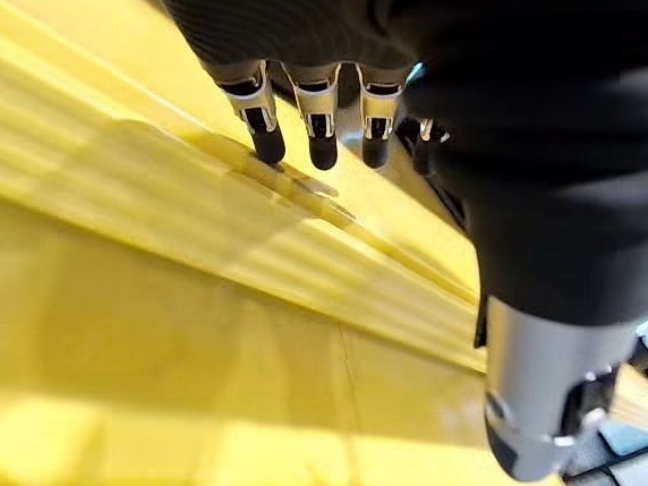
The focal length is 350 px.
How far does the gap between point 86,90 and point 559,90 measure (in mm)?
114

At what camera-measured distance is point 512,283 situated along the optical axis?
6.0 centimetres

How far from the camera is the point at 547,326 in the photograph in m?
0.060

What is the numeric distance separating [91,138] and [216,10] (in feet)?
0.197

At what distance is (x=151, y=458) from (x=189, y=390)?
2.3 centimetres

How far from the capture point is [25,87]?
9.5 cm

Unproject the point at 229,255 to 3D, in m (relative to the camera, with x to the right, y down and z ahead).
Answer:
(-0.039, 0.005, 0.147)

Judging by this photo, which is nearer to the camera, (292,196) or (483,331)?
(483,331)

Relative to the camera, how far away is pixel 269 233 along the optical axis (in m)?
0.148

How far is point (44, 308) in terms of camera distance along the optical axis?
0.106 m

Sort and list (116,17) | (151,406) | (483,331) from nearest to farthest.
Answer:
1. (483,331)
2. (151,406)
3. (116,17)

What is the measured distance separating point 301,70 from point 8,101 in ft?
0.266

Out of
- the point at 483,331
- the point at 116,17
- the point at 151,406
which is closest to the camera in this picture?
the point at 483,331

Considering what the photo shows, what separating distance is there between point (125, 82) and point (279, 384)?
122mm

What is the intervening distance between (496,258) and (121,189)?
114mm

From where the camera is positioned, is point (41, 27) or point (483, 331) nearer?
point (483, 331)

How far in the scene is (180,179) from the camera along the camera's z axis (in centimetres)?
12.2

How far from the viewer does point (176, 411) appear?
0.115 meters

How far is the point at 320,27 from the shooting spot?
7.1cm

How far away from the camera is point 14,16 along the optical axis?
0.357 feet

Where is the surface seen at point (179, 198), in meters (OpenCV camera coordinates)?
(-0.050, -0.015, 0.126)

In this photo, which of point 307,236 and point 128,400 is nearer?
point 128,400

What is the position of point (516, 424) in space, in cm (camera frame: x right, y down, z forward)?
(4.2, 4.0, 7.5)
